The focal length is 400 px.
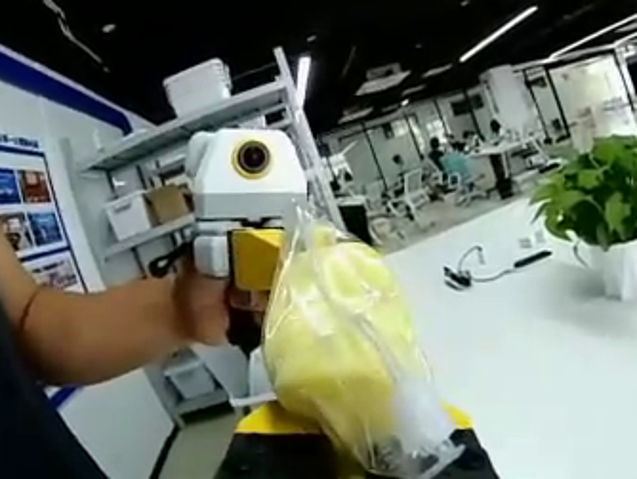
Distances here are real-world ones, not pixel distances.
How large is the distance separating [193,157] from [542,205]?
0.673 metres

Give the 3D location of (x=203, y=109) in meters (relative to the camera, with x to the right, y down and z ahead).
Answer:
(-0.684, -0.743, 2.192)

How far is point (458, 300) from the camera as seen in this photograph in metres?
1.002

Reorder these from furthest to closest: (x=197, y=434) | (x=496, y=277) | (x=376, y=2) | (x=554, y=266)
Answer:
(x=376, y=2) → (x=197, y=434) → (x=496, y=277) → (x=554, y=266)

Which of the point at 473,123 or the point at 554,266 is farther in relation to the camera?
the point at 473,123

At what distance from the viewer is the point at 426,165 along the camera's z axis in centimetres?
544.6

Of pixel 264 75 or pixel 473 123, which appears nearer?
pixel 264 75

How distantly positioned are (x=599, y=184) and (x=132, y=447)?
240.0 cm

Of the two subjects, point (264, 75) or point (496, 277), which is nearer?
point (496, 277)

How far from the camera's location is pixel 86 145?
100.22 inches

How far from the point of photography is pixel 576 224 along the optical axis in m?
0.642

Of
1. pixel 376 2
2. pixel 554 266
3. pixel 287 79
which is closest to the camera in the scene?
pixel 554 266

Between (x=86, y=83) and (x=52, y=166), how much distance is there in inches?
38.70

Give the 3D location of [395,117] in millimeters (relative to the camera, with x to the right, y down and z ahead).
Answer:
(1083, -1732, 5442)

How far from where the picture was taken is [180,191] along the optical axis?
7.660 feet

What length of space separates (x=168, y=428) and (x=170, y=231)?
1.321m

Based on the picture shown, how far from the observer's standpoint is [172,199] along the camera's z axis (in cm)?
231.3

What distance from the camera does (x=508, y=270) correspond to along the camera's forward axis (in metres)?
1.038

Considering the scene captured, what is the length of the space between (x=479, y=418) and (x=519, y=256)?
2.291 ft

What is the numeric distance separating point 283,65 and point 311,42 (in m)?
2.305

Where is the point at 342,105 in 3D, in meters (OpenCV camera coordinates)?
(0.317, -1.868, 5.406)

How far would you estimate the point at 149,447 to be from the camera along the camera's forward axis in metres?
2.042

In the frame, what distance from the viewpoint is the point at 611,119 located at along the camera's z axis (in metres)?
4.269
